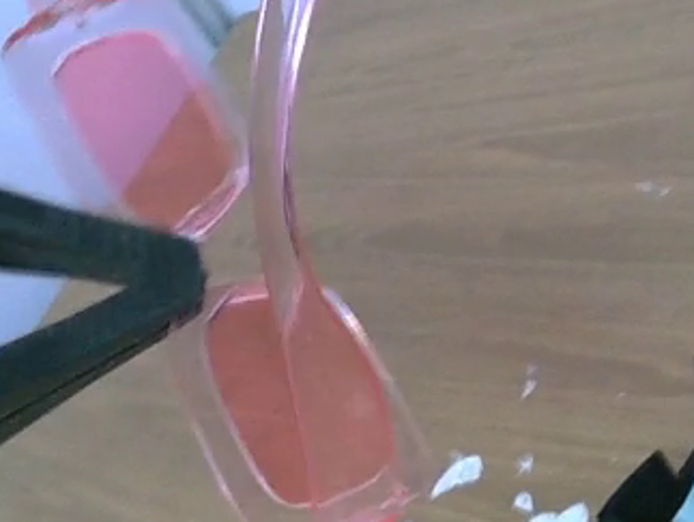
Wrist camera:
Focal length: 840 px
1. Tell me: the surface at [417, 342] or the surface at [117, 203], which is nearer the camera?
The surface at [117, 203] is closest.
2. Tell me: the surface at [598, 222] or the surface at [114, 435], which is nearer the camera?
The surface at [598, 222] is closest.
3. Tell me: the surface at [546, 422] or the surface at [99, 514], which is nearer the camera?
The surface at [546, 422] is closest.
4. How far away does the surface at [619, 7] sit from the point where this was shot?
Estimated at 53.8 cm.
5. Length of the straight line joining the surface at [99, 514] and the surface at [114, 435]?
The distance is about 5.7 cm.
